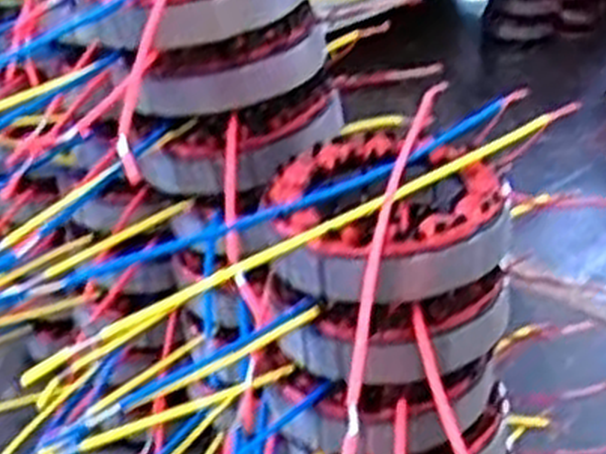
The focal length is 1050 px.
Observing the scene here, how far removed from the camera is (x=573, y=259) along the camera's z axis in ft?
2.601

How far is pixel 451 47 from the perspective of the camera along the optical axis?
3.989 ft

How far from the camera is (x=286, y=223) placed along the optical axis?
1.169ft

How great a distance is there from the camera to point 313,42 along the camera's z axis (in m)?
0.436

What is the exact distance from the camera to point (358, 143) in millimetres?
406

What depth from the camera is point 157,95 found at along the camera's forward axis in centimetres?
41.8

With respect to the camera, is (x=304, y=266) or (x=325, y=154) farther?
(x=325, y=154)

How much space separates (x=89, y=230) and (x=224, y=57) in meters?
0.170

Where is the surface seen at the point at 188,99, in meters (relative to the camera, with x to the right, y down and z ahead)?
(-0.045, -0.050, 0.418)

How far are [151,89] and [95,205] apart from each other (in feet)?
0.430

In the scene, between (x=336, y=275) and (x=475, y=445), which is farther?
(x=475, y=445)

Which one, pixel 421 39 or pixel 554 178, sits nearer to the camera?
pixel 554 178

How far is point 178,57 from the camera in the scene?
404 millimetres

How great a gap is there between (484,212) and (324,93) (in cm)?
11.0

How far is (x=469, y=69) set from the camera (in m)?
1.220

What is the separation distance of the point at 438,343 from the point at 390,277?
3.2 cm

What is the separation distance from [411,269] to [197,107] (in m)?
0.123

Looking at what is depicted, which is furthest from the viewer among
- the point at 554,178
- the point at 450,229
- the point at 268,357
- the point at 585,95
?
the point at 585,95

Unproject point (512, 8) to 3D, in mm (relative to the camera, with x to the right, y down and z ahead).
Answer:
(248, -260, 1234)

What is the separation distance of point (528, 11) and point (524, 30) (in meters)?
0.027

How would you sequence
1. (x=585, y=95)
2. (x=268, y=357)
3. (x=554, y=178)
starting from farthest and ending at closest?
1. (x=585, y=95)
2. (x=554, y=178)
3. (x=268, y=357)

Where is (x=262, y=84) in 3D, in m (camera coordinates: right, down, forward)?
(-0.016, -0.056, 0.416)

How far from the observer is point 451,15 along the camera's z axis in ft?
4.048
